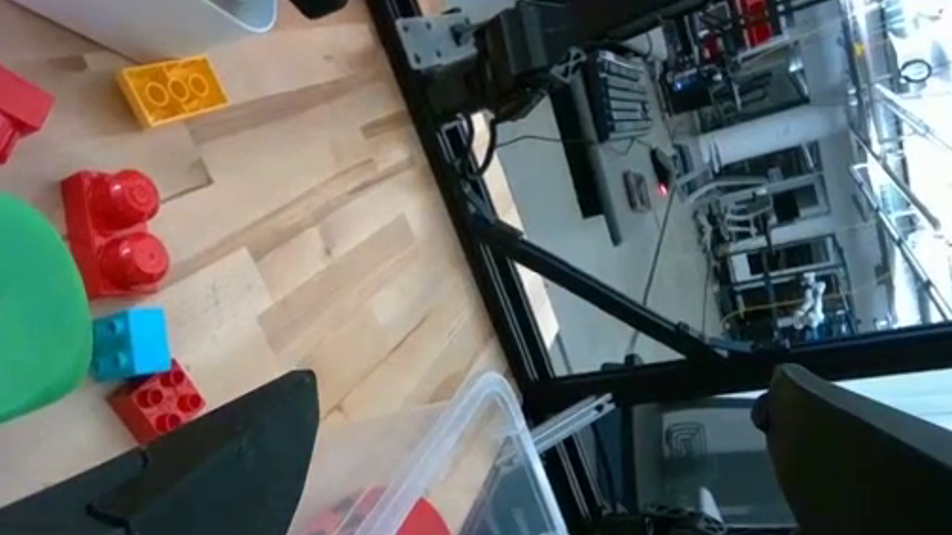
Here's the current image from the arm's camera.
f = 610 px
How close are the fingertips to the single-stud blue block located at (131, 354), distance-wise? Answer in mm.
251 millimetres.
